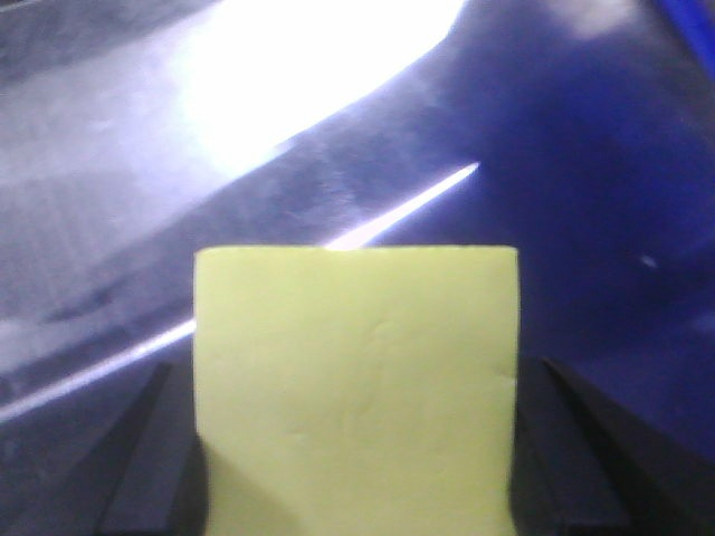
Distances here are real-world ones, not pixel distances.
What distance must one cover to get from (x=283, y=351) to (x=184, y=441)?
2.1cm

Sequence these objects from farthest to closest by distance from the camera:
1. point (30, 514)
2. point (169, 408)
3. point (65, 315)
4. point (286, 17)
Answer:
1. point (286, 17)
2. point (65, 315)
3. point (169, 408)
4. point (30, 514)

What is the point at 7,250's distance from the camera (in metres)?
0.292

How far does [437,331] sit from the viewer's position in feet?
0.311

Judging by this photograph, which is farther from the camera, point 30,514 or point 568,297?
point 568,297

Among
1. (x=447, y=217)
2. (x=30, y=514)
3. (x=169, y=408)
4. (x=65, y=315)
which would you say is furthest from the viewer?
(x=447, y=217)

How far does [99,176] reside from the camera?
1.038ft

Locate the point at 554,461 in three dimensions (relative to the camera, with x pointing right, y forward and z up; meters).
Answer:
(0.030, 0.085, -0.032)

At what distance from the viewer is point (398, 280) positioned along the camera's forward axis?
9.6cm

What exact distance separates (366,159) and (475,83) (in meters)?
0.091

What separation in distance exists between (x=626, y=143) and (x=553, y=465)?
0.315 metres

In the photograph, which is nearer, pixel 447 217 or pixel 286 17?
pixel 447 217

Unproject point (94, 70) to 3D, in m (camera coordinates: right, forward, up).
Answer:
(-0.160, 0.340, 0.110)

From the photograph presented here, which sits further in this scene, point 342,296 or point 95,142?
point 95,142

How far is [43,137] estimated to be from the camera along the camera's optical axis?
32.2cm

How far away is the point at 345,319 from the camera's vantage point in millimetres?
95

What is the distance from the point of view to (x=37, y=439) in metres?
0.255

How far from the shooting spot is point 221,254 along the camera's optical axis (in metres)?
0.097

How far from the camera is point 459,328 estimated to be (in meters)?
0.095

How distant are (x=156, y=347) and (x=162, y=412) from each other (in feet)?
0.641

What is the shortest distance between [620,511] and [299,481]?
48mm

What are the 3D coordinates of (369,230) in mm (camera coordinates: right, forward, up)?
(7, 317, 11)

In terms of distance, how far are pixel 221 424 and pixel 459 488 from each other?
4.2 centimetres
